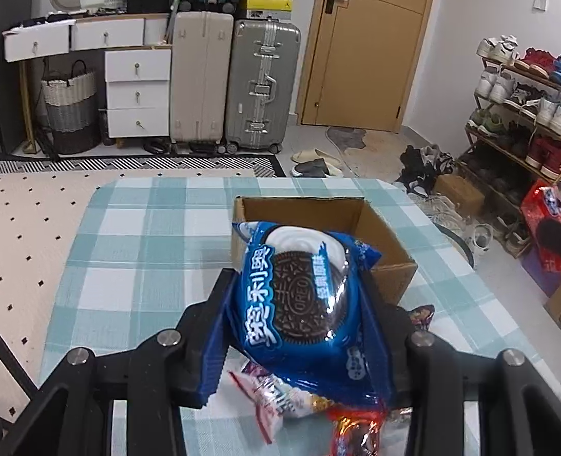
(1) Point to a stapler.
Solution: not visible
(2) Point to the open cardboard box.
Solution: (383, 233)
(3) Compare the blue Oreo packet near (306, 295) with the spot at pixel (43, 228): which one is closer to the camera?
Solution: the blue Oreo packet near (306, 295)
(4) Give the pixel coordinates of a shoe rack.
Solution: (532, 110)
